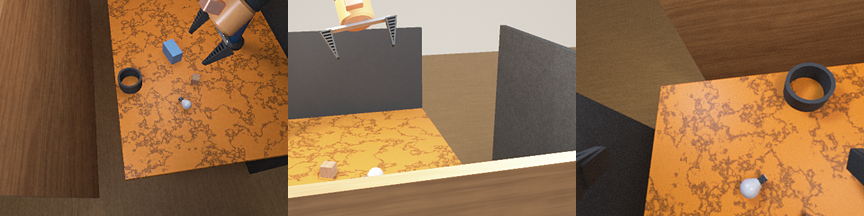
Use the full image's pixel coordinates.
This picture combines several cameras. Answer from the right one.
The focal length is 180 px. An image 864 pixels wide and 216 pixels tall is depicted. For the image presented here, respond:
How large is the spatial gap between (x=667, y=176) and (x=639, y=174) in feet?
1.614

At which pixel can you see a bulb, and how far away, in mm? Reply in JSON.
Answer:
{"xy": [752, 186], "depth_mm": 330}

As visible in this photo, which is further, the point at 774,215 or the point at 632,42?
the point at 632,42

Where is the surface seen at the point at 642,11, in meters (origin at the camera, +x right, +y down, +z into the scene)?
(-0.767, -0.965, 1.819)

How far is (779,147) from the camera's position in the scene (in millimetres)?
375

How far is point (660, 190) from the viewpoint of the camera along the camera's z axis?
39.6cm

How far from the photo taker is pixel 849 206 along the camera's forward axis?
31.6 centimetres

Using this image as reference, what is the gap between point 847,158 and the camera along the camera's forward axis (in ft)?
1.123

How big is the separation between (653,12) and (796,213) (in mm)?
1991

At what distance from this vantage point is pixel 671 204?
0.380 meters

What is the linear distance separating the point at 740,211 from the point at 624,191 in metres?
0.560

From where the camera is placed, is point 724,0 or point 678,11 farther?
point 678,11

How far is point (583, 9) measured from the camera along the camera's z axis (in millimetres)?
2054

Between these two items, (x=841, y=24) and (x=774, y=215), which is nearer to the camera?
(x=774, y=215)

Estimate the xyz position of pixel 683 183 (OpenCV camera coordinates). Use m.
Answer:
(-0.077, 0.160, 0.391)

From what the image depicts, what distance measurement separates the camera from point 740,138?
399 mm

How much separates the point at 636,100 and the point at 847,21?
1383 millimetres

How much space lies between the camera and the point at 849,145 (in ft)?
1.145
